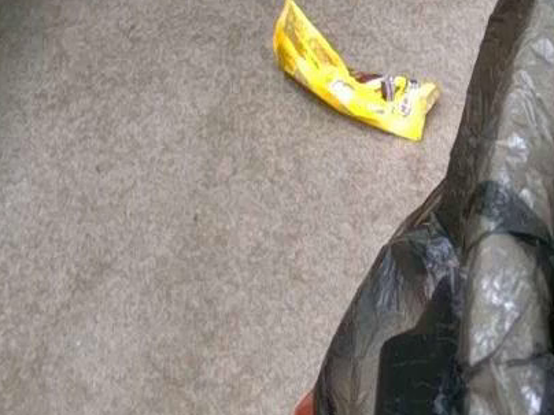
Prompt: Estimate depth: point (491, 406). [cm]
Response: 10.0

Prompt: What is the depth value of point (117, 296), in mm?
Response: 588

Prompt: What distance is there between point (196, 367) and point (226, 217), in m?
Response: 0.123

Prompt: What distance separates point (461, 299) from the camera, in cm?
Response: 11.2

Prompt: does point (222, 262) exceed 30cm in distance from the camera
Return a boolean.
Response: True

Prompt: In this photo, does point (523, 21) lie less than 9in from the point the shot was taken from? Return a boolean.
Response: True

